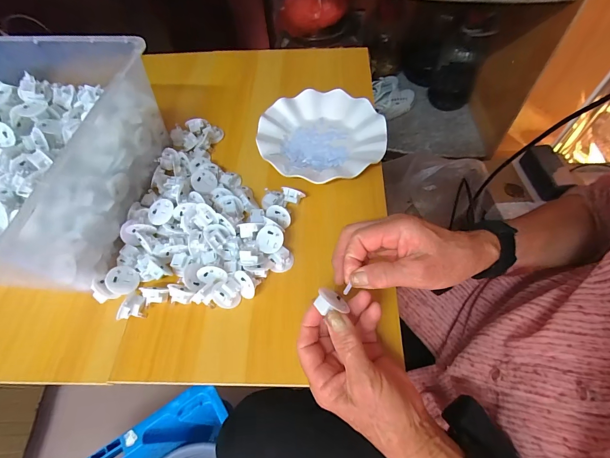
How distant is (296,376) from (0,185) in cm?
39.5

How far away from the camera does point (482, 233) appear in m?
0.295

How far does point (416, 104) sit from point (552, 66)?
0.482 meters

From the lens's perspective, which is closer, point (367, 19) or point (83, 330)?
point (83, 330)

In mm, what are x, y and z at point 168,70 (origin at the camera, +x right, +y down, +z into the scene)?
(-255, -295, 613)

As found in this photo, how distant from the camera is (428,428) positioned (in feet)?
0.829

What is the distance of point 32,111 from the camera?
41.5 cm

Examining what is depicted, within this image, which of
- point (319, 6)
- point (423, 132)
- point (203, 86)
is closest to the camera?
point (203, 86)

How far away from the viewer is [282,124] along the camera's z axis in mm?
496

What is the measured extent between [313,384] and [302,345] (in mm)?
34

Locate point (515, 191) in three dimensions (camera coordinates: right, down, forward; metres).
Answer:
(0.494, -0.086, 0.729)

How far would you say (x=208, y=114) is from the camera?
1.857 ft

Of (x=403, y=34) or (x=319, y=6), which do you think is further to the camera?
(x=403, y=34)

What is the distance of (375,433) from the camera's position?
0.240m

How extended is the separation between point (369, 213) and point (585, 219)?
230mm

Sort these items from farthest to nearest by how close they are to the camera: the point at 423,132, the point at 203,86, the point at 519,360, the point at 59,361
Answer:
the point at 423,132
the point at 203,86
the point at 59,361
the point at 519,360

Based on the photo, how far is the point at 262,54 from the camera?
631 millimetres

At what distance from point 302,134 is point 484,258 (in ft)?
1.057

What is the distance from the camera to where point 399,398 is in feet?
0.798

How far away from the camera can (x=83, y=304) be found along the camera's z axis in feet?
1.191

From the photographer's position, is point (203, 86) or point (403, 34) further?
point (403, 34)

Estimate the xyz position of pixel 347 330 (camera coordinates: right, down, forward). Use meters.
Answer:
(0.036, 0.085, 0.262)

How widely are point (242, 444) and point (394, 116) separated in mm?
1147
